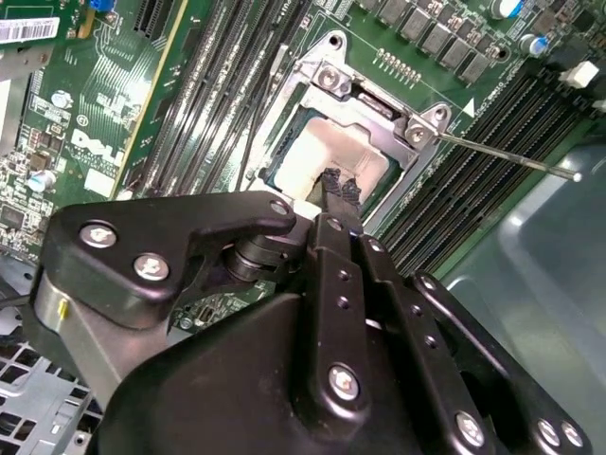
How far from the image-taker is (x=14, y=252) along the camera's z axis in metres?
0.213

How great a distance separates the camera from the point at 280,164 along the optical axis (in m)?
0.176

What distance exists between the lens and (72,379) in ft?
0.793

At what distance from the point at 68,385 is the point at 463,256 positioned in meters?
0.255

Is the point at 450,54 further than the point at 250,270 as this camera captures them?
Yes

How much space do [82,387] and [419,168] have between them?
0.246 m

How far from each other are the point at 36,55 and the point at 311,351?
0.465 ft

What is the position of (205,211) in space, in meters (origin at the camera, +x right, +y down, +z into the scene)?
(-0.024, -0.003, 0.094)

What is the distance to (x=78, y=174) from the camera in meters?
0.187

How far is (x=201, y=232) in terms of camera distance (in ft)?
0.287

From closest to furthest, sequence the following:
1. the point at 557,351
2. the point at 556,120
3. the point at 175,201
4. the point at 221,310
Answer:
the point at 175,201 → the point at 557,351 → the point at 556,120 → the point at 221,310

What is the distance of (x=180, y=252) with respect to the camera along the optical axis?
7.8cm

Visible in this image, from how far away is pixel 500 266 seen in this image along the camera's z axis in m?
0.182

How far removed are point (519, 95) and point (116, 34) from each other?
17.1cm

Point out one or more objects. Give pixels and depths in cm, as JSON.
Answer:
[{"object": "lever", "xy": [504, 154], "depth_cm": 12.7}, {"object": "cpu", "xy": [322, 156], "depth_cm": 17.0}]

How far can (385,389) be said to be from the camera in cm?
7.5

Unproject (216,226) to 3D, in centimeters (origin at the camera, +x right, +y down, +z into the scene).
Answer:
(-2.1, 0.0, 9.2)

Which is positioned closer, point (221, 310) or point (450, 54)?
point (450, 54)
